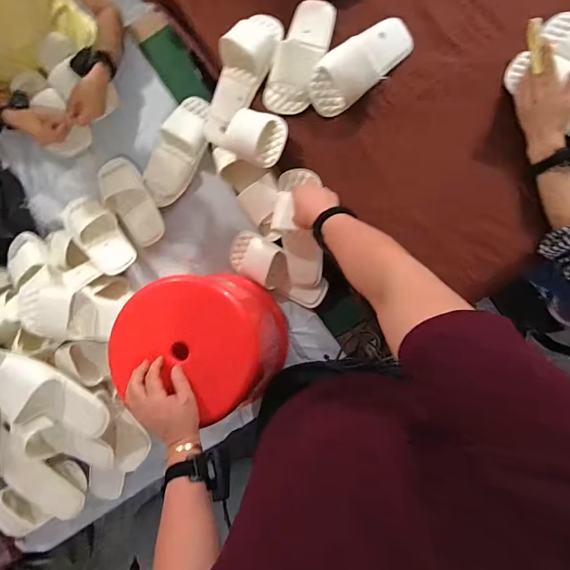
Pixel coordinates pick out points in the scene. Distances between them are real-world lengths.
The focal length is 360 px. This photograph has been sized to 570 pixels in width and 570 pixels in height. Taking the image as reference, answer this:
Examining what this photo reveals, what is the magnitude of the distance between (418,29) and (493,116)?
0.249 meters

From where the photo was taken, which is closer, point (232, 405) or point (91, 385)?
point (232, 405)

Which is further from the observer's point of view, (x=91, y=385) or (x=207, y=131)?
(x=207, y=131)

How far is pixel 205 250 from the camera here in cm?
85.3

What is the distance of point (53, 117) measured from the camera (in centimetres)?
80.4

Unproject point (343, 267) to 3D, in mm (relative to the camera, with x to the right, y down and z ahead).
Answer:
(79, -24, 486)

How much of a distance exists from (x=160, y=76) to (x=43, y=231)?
0.463 metres

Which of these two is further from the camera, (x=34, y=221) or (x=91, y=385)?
(x=34, y=221)

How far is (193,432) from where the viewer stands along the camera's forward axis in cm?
53.3

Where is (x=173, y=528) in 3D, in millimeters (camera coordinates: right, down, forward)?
(-139, 304, 450)

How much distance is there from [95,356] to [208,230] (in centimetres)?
36.6

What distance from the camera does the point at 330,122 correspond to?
72.0 cm

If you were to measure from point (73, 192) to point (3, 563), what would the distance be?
88.7 centimetres

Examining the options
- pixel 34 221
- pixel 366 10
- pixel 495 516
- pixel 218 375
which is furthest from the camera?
pixel 34 221

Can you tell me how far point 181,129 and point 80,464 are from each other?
2.525 feet

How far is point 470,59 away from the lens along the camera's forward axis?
728 millimetres

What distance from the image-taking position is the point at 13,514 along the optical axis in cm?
81.5

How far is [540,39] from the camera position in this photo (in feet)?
1.991

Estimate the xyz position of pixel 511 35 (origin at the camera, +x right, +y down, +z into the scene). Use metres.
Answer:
(0.438, -0.482, 0.697)

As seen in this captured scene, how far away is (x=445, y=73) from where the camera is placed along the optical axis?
2.451 feet

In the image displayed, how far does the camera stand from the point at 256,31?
0.710 metres

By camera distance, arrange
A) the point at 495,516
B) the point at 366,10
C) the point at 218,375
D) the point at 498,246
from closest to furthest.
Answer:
the point at 495,516 < the point at 218,375 < the point at 498,246 < the point at 366,10

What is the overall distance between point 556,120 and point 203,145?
0.694m
